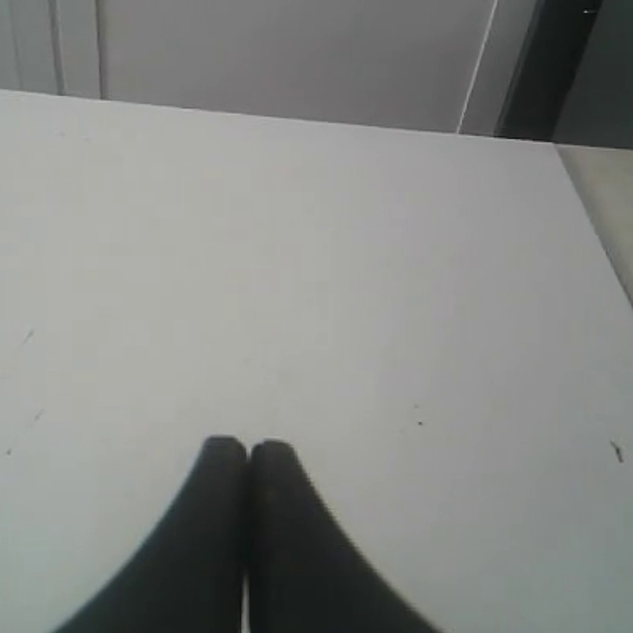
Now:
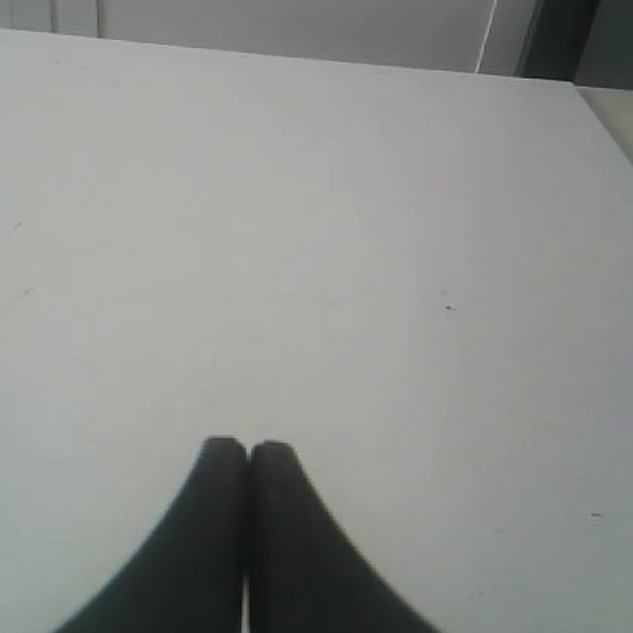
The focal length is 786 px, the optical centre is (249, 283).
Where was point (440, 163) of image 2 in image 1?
[420, 250]
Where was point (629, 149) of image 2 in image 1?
[600, 226]
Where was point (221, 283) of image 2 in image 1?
[214, 399]
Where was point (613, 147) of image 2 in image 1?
[585, 225]
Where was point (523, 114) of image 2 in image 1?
[503, 185]
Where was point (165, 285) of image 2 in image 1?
[164, 402]
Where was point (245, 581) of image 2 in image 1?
on the gripper
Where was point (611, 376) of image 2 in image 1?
[561, 498]
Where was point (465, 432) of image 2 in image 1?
[428, 563]
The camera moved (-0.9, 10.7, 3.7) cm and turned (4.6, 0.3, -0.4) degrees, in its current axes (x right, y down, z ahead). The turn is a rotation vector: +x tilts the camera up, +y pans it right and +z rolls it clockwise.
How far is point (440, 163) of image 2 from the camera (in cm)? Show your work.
In image 1: (420, 250)
Lens distortion: small
Without the rotation = (420, 250) rotated by (-4.6, -0.3, 0.4) degrees = (416, 314)
Shift in y = 314 − 163 = 151 px
Pixels from centre = 314 − 283 = 31 px
Depth = (focal length × move down − pixels from centre × move ahead) / shift = (786 × 10.7 − 31 × 3.7) / 151 = (8410.2 − 114.7) / 151 = 8295.5 / 151 = 54.9 cm
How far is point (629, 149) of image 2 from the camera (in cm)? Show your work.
In image 1: (600, 226)
Lens distortion: small
Without the rotation = (600, 226) rotated by (-4.6, -0.3, 0.4) degrees = (594, 292)
Shift in y = 292 − 149 = 143 px
Pixels from centre = 292 − 283 = 9 px
Depth = (focal length × move down − pixels from centre × move ahead) / shift = (786 × 10.7 − 9 × 3.7) / 143 = (8410.2 − 33.3) / 143 = 8376.9 / 143 = 58.6 cm
